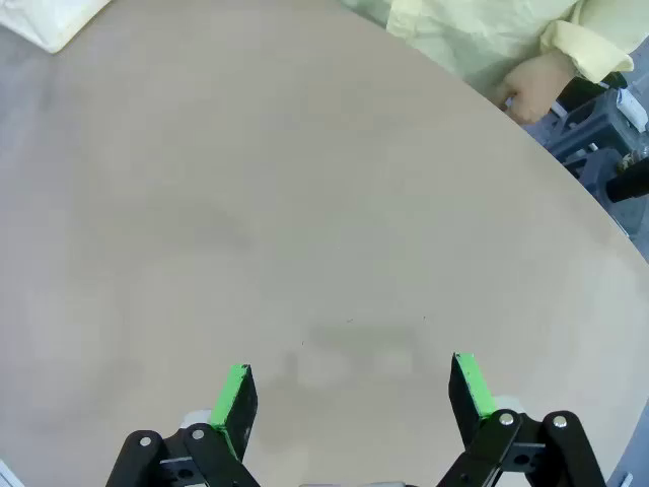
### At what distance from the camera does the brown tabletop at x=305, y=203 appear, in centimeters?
The brown tabletop at x=305, y=203 sits about 29.4 cm away.

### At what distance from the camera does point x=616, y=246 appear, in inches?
About 12.6 in from the camera.

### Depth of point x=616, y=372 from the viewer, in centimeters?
It's 29.2 cm away.

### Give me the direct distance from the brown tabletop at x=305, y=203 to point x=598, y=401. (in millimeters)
It comes to 360 mm.

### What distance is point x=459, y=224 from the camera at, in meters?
I'd estimate 0.303 m.

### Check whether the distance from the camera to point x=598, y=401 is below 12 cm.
No

